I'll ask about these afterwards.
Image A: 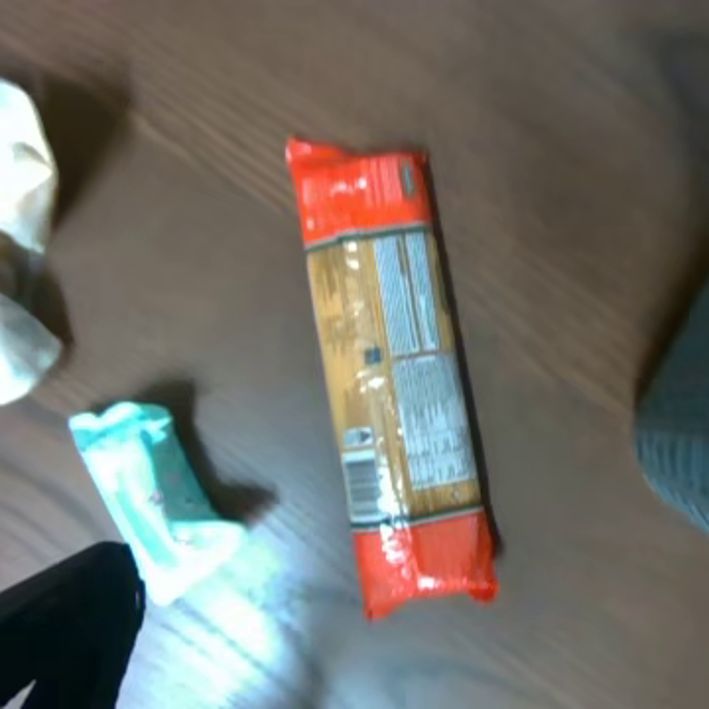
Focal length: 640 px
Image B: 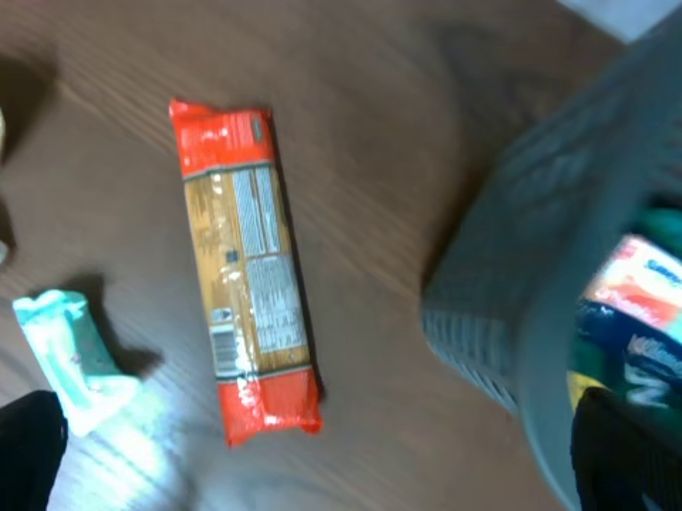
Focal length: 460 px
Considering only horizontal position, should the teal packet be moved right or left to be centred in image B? Right.
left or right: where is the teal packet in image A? Left.
